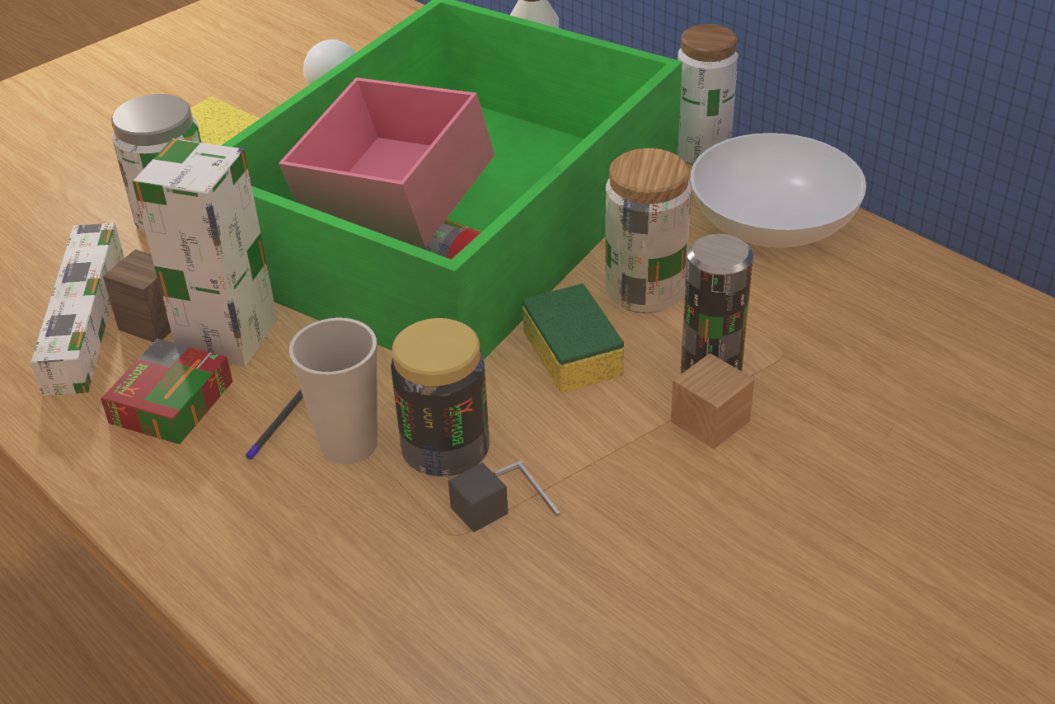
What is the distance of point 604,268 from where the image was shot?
1303 millimetres

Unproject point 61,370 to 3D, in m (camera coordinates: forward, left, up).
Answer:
(1.171, 0.403, -0.016)

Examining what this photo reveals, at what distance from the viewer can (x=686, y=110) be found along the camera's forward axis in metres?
1.394

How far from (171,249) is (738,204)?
0.567m

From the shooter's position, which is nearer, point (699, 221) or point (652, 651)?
point (652, 651)

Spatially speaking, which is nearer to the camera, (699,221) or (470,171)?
(470,171)

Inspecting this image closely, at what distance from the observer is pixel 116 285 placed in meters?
1.213

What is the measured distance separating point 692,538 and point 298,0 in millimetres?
1024

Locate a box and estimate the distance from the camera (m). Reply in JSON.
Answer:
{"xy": [207, 248], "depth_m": 1.127}

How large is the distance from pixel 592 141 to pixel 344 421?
14.51 inches

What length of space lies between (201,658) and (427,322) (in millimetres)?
303

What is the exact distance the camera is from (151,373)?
3.812 feet

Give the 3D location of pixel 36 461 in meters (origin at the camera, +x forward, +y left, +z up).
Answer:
(1.128, 0.408, -0.091)

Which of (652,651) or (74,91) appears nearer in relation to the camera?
(652,651)

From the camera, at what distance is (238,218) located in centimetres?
114.7

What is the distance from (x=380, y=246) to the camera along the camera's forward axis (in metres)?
1.143

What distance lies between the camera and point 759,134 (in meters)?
1.385

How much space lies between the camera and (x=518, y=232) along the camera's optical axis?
3.878 ft
